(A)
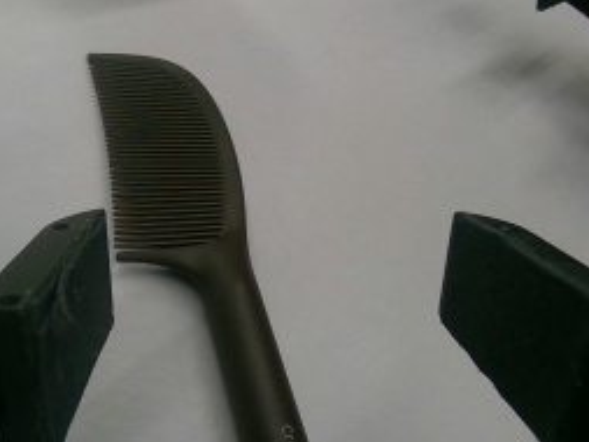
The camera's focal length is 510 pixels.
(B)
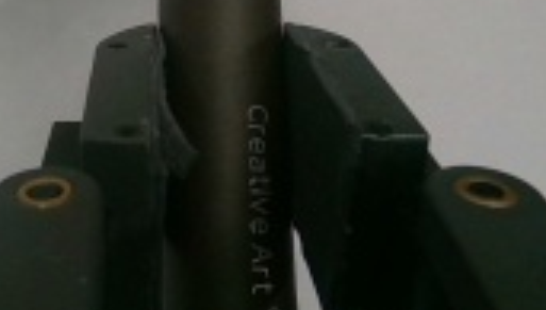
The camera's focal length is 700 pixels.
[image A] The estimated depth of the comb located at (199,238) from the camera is 174 mm.
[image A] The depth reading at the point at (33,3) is 215 mm.
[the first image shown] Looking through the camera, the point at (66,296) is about 73 mm away.
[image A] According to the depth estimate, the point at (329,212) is 224 mm from the camera.
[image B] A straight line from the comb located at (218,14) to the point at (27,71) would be 72 mm long.
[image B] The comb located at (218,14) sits 91 mm from the camera.
